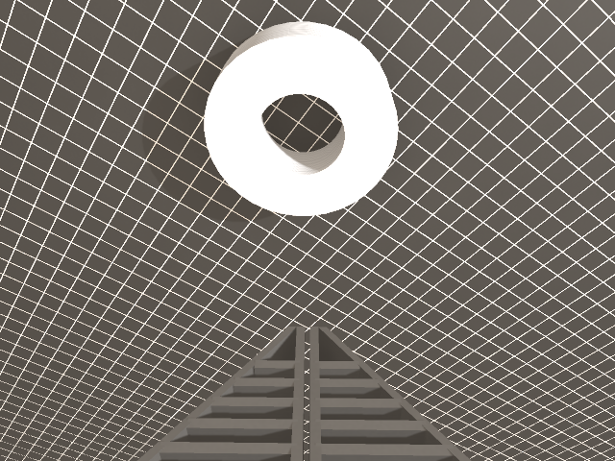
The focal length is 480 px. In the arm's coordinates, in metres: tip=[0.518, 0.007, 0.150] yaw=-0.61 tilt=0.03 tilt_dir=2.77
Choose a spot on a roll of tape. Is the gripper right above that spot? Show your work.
Roll of tape: at (316, 73)
Spot straight below the gripper: (316, 131)
Offset right in the image ≈ 0.000 m
Offset up in the image ≈ 0.030 m
Image right, in the arm's axes = (cos(yaw), sin(yaw)) = (cos(-0.61), sin(-0.61)) = (0.820, -0.573)
Image up, in the arm's axes = (-sin(yaw), cos(yaw)) = (0.573, 0.820)
Move = offset right × image right + offset up × image up = 0.000 × (0.820, -0.573) + 0.030 × (0.573, 0.820) = (0.017, 0.025) m
Goal = tip + move = (0.518, 0.007) + (0.017, 0.025) = (0.535, 0.032) m
Length of the move = √(0.017² + 0.025²) = 0.030 m
Lined up (within 0.02 m)? 0.030 ≥ 0.02, so no
